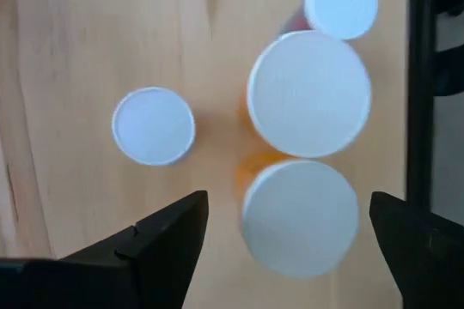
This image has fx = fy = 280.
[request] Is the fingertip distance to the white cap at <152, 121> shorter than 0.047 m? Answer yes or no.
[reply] no
